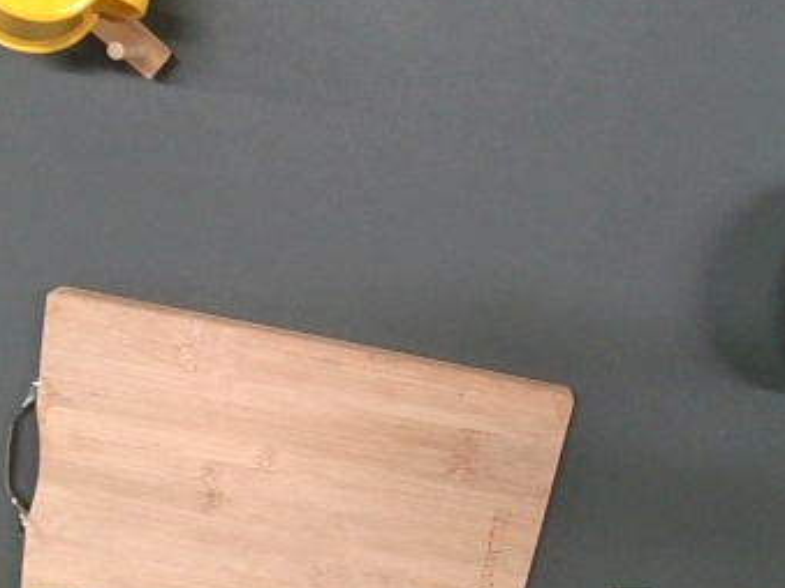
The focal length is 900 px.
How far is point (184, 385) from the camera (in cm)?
56.0
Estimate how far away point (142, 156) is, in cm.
53.7
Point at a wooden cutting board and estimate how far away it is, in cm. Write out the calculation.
Position in the image: (269, 498)
Edge pixels: (40, 454), (533, 551)
Apparent size = sqrt((533 - 40)**2 + (551 - 454)**2) = 502 px
Physical size ~ 32.4 cm
Depth = focal length * physical size / apparent size = 900 * 32.4 / 502 = 58.1 cm
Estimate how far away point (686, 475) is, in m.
0.579
